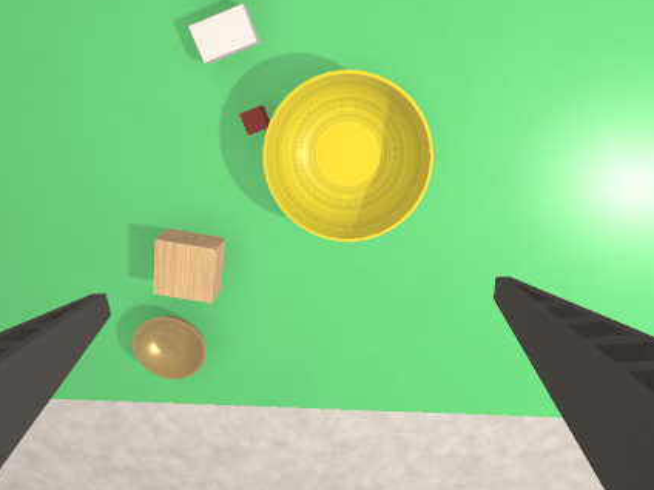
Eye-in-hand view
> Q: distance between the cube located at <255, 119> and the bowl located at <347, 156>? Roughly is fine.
10 centimeters.
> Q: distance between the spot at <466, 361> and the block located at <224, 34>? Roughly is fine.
44 centimeters.
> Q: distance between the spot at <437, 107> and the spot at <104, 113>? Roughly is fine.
33 centimeters.
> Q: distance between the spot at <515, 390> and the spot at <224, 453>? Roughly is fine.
135 centimeters.
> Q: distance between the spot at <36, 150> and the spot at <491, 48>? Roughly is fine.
46 centimeters.
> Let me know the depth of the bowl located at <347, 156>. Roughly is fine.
44 centimeters.
